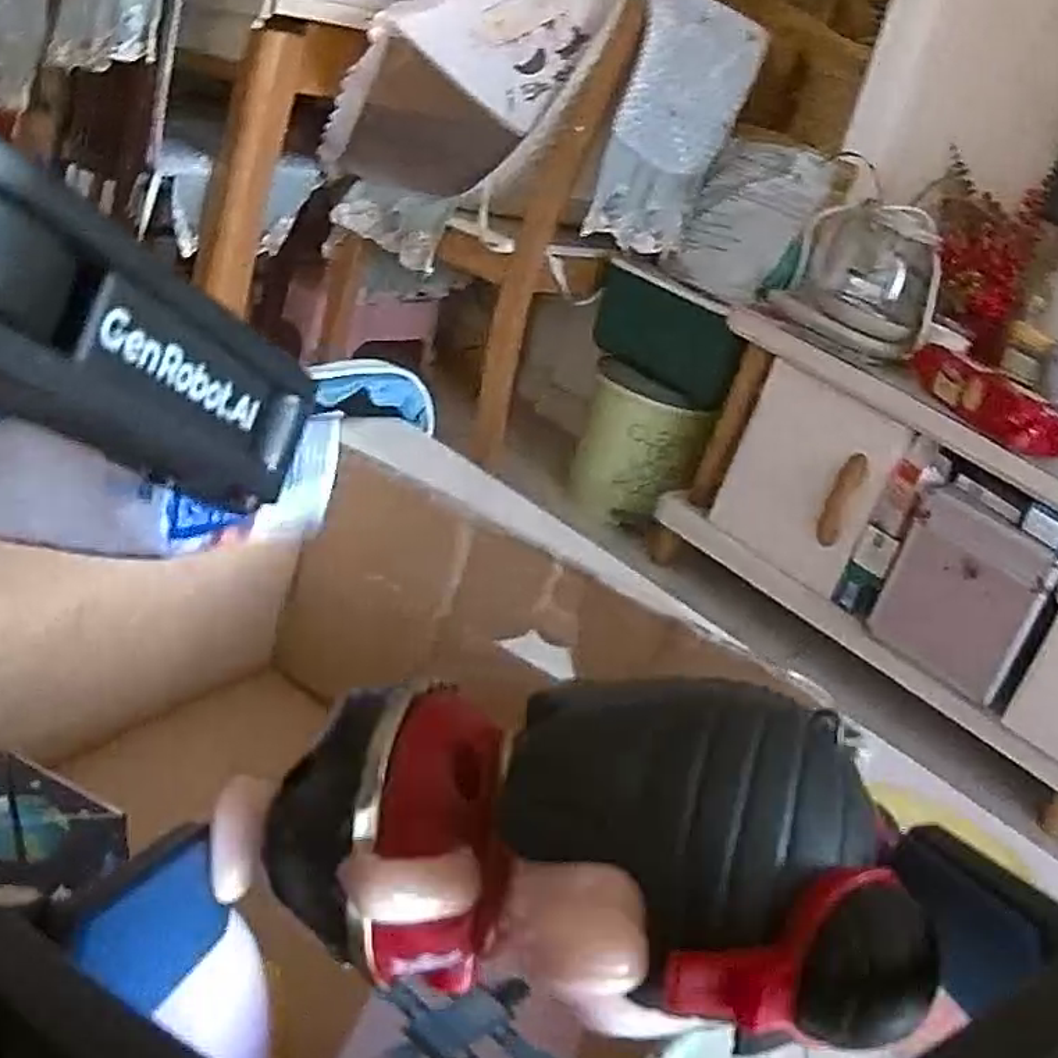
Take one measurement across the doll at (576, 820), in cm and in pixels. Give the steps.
True size ≈ 3.3 cm
Endpoints: (576, 683), (576, 1011)
Size in the image = 1011 - 683 = 328 px
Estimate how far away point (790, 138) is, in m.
1.61
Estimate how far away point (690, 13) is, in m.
1.32
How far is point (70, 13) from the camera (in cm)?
123.9
